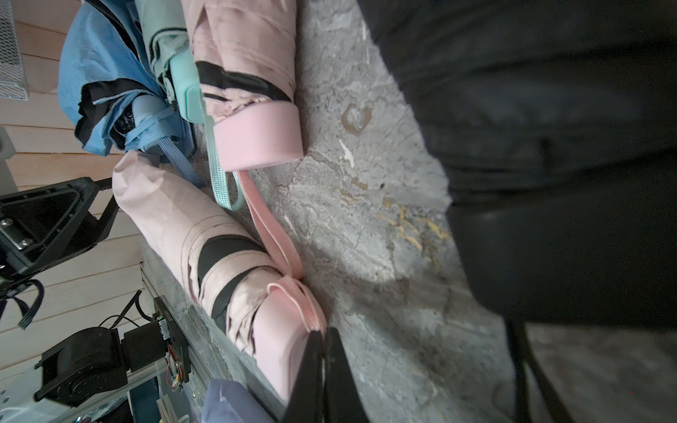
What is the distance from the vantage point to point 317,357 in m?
0.078

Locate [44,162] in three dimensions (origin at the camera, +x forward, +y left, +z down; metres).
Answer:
(0.504, 0.600, -0.091)

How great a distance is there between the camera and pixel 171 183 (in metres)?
0.186

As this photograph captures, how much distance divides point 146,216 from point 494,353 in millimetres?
217

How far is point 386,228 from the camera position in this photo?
0.304 feet

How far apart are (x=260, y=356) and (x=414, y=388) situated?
2.72 inches

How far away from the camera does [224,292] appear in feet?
0.411

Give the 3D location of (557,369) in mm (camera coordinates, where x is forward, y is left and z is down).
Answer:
(62, -61, 39)

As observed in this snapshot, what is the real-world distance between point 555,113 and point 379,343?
0.096 meters

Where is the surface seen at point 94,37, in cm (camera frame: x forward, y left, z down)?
(21.5, 21.0, -14.5)

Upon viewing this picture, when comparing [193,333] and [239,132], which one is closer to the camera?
[239,132]

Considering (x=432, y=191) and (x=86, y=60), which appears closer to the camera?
(x=432, y=191)

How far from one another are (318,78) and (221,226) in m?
0.106

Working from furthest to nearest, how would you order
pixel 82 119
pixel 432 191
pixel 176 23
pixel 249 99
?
pixel 82 119 > pixel 176 23 > pixel 249 99 > pixel 432 191

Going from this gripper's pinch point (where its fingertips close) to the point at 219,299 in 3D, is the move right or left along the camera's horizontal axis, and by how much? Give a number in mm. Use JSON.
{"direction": "left", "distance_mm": 57}

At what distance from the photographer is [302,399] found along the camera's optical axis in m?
0.064

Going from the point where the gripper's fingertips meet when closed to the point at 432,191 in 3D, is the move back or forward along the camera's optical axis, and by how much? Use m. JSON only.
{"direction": "back", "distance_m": 0.017}

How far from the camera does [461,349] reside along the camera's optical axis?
0.079 meters

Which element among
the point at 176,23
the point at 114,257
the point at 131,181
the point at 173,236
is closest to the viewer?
the point at 176,23

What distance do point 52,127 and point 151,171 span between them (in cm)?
56.1

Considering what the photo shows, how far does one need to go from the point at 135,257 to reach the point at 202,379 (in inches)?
17.98

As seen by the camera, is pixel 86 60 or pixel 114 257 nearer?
pixel 86 60

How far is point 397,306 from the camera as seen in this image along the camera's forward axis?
94mm

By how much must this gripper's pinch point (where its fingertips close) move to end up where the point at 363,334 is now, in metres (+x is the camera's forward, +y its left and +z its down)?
(0.014, -0.017, 0.003)

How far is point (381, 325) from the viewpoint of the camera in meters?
0.101

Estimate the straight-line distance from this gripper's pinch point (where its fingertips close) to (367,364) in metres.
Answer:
0.029

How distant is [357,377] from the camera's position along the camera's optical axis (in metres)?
0.115
